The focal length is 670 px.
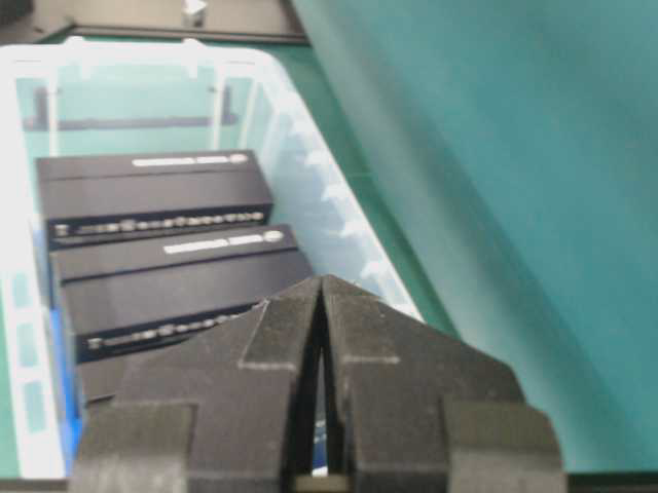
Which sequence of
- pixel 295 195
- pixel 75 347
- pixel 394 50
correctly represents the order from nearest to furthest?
pixel 75 347 < pixel 295 195 < pixel 394 50

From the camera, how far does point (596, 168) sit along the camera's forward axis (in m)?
0.458

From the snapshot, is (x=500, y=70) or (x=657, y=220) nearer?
(x=657, y=220)

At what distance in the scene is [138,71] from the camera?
448 mm

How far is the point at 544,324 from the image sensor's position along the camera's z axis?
516 millimetres

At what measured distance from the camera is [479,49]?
0.563 metres

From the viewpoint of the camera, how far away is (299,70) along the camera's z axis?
2.556 ft

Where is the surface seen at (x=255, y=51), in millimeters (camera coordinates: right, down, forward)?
(-49, -146, 477)

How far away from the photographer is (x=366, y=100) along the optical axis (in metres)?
0.736

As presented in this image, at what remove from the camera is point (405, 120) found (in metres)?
0.679

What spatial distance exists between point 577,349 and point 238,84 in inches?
12.33

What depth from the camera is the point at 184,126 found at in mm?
496

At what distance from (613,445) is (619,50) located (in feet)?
0.879

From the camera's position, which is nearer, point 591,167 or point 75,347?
point 75,347

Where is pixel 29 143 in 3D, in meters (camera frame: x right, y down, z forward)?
(-0.197, -0.075, 0.445)

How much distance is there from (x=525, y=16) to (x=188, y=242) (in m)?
0.311

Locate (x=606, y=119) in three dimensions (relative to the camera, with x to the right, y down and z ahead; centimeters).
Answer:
(18.8, -9.1, 44.7)

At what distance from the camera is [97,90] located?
0.445 m

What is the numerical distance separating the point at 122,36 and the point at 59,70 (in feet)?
1.102

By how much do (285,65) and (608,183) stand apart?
44.0cm

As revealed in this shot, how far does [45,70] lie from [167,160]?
92 millimetres

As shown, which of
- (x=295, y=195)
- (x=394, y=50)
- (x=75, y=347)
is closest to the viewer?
(x=75, y=347)

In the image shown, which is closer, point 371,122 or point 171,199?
point 171,199
